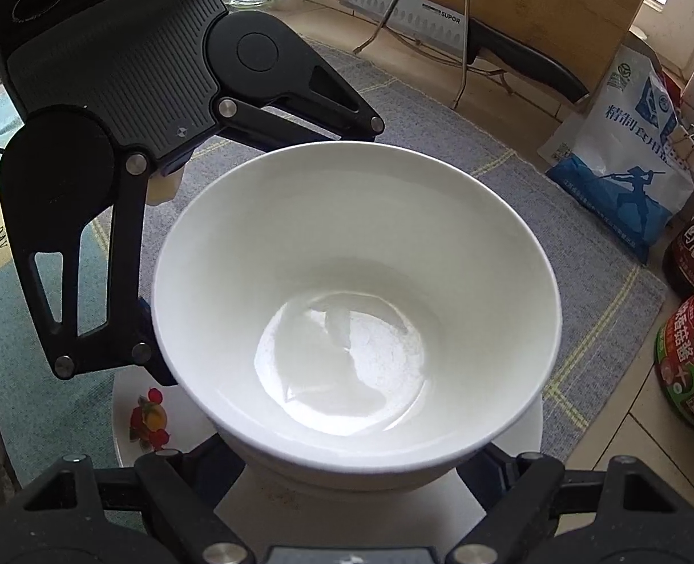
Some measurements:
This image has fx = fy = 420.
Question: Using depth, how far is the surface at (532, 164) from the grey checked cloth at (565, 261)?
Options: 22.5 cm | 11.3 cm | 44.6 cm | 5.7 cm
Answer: 11.3 cm

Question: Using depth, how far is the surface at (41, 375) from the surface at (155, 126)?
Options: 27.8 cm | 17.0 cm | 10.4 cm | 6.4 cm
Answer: 17.0 cm

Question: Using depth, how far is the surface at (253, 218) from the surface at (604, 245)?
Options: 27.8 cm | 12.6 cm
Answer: 27.8 cm

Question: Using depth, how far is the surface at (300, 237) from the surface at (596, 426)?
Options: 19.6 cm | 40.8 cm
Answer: 19.6 cm

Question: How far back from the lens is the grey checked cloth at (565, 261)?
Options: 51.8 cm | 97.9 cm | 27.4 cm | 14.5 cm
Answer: 27.4 cm

